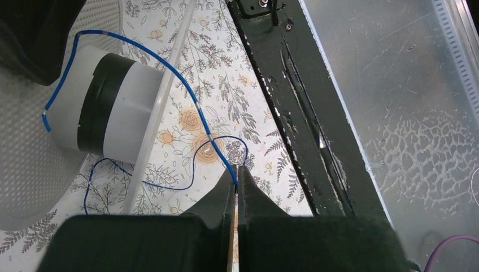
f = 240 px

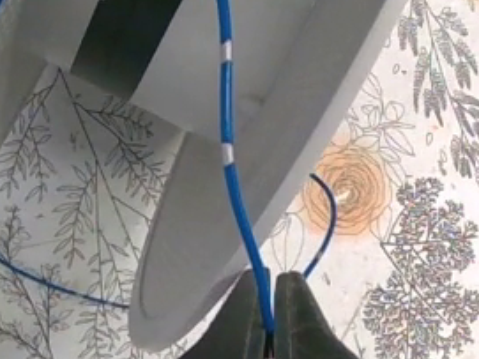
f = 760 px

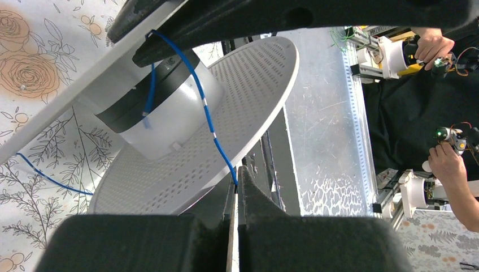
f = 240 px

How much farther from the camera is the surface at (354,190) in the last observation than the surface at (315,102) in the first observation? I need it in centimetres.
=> 27.3cm
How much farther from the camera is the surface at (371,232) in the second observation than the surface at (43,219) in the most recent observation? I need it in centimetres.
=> 12.8cm
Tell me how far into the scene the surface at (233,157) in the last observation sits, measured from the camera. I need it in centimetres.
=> 11.1cm
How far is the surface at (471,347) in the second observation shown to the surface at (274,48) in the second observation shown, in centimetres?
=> 22.3cm
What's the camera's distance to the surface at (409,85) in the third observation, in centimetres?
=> 92.2cm
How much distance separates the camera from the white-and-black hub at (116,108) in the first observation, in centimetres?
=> 16.0cm
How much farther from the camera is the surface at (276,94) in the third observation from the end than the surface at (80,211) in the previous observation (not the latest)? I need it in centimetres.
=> 6.0cm
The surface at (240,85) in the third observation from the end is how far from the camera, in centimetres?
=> 34.8cm
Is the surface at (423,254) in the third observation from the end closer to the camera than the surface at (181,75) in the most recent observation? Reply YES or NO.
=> NO
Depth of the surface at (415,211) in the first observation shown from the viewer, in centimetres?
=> 44.0cm
